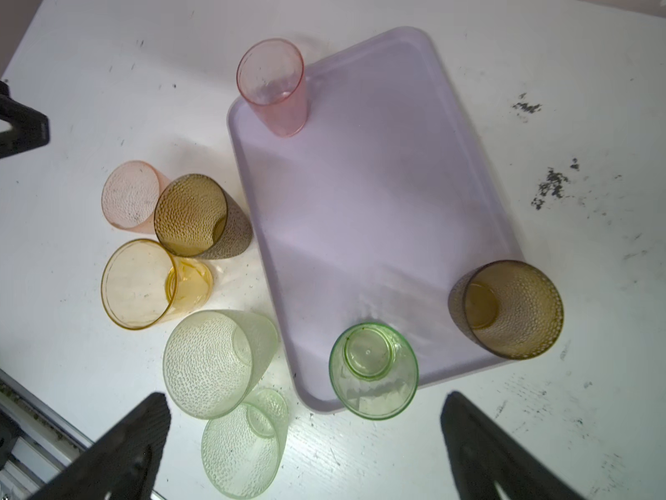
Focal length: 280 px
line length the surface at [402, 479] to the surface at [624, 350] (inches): 9.8
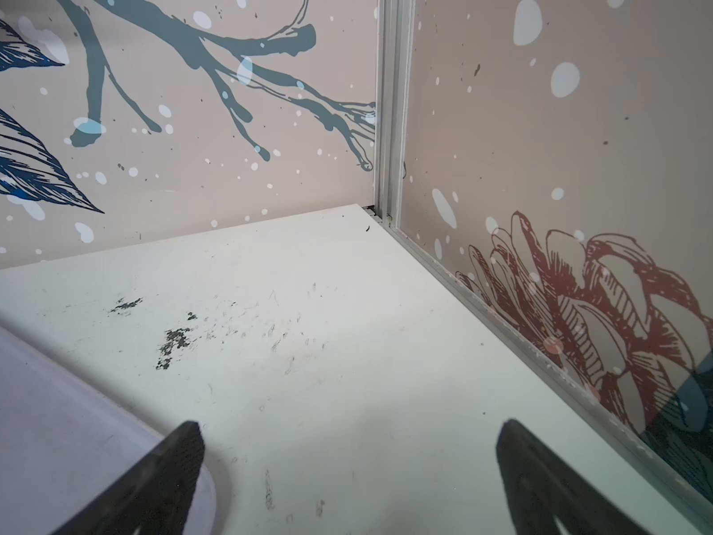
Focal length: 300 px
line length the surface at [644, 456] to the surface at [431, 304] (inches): 7.9
